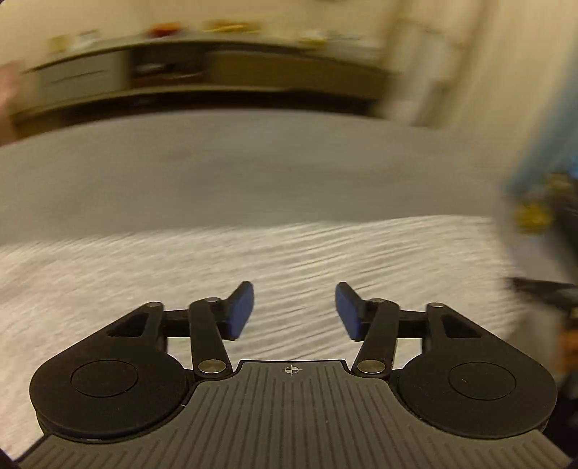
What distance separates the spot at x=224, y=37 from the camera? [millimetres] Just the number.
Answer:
1269
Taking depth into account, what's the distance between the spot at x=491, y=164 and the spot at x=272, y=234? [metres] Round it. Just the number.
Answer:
1.96
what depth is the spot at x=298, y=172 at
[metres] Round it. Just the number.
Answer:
0.42
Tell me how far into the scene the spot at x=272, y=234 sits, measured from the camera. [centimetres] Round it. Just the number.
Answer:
32
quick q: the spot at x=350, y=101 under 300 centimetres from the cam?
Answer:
Yep.
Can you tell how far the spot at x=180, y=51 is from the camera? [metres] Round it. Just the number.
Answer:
1.29
